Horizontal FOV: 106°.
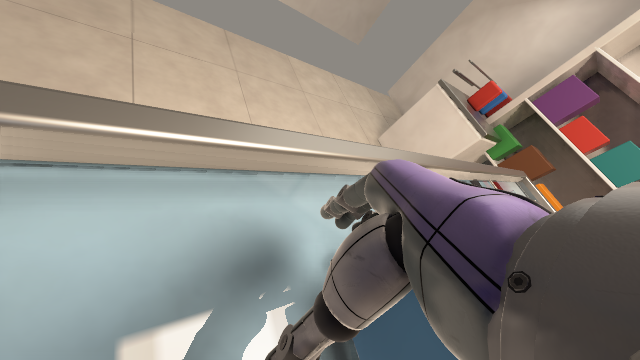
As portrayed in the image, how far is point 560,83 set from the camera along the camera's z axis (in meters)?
1.704

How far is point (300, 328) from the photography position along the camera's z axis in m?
0.114

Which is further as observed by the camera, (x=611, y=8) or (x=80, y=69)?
(x=611, y=8)

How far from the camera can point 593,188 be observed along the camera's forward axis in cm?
188.3

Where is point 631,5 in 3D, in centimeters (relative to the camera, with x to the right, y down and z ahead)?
(238.8, -133.8, 186.3)

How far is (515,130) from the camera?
2.258 metres

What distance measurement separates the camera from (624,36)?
1.549 metres

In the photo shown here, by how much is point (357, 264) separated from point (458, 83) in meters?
3.343

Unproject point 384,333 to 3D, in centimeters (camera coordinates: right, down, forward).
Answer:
(5.0, 12.0, 18.9)

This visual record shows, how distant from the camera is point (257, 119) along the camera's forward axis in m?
1.603

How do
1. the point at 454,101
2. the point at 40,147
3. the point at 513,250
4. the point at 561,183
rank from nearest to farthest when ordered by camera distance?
the point at 513,250
the point at 40,147
the point at 454,101
the point at 561,183

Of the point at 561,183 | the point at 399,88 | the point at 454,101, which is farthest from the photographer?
the point at 399,88

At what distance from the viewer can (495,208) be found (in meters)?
0.061

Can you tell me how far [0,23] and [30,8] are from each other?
0.184 metres

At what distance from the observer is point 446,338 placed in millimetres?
61

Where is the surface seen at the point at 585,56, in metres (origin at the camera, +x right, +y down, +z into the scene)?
(1.764, -0.821, 1.615)

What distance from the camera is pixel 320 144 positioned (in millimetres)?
325

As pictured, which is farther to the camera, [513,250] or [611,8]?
[611,8]

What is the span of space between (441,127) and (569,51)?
138.8 centimetres

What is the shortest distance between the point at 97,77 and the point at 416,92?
3.164m

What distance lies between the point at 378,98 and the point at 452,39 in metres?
1.038

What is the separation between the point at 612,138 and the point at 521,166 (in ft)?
2.219
